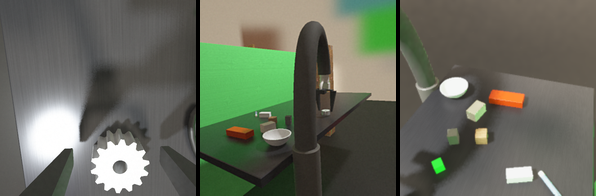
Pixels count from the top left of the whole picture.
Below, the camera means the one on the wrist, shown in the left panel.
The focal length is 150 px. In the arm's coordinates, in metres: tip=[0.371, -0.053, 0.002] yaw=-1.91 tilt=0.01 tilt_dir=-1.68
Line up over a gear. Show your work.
Gear: at (120, 168)
Where the gripper would land: (114, 142)
Error right in the image ≈ 0.003 m
Error up in the image ≈ -0.016 m
Image right, in the arm's axes = (cos(yaw), sin(yaw)) = (cos(-1.91), sin(-1.91)) = (-0.333, -0.943)
Image up, in the arm's axes = (-sin(yaw), cos(yaw)) = (0.943, -0.333)
Move = error right × image right + error up × image up = 0.003 × (-0.333, -0.943) + (-0.016) × (0.943, -0.333) = (-0.016, 0.002) m
Goal = tip + move = (0.371, -0.053) + (-0.016, 0.002) = (0.355, -0.051) m
Length of the move = √((-0.016)² + 0.002²) = 0.016 m
Lined up before moving (within 0.02 m)? 0.016 < 0.02, so yes
